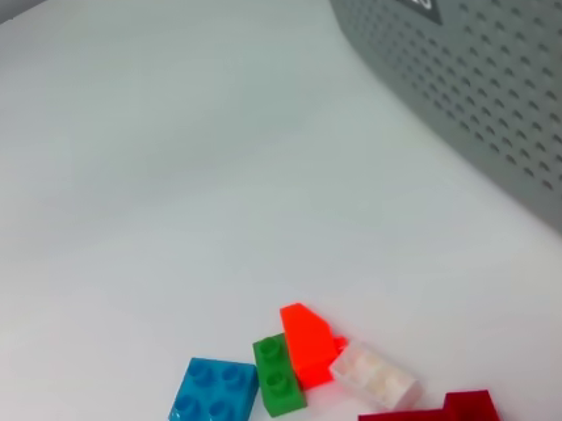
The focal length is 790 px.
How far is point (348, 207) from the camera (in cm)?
39.2
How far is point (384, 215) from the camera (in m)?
0.379
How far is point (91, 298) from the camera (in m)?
0.413
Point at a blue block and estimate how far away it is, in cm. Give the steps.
Location: (218, 391)
Opposite edges: (179, 389), (256, 389)
Size in the image = 256 - 179 = 77 px
Physical size ~ 3.3 cm
Depth = focal length * physical size / size in the image = 790 * 3.3 / 77 = 33.9 cm
